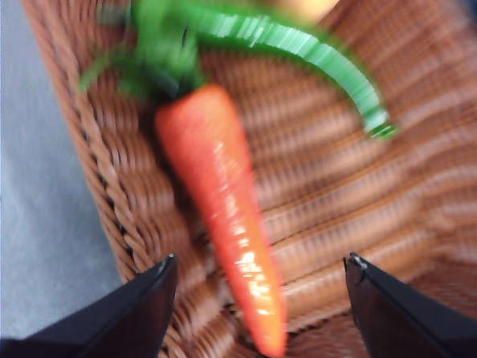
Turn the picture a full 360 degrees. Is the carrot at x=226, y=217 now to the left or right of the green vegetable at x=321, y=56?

left

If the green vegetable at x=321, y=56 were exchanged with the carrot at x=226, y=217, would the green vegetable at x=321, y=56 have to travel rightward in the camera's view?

no

